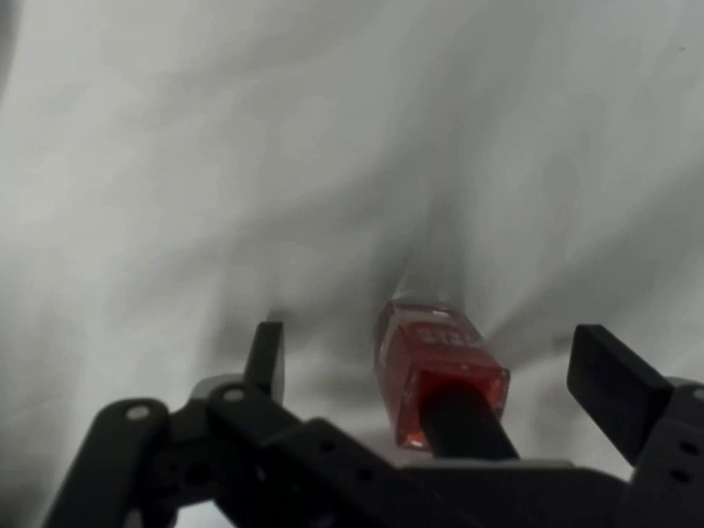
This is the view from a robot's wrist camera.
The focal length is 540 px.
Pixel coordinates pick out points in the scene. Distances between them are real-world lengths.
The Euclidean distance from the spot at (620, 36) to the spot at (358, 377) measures 13 centimeters.
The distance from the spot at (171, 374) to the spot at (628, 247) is 16 centimeters.
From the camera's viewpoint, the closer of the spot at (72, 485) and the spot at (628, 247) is the spot at (72, 485).
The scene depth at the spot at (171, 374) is 18 centimeters.
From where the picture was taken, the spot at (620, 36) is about 16 centimeters away.
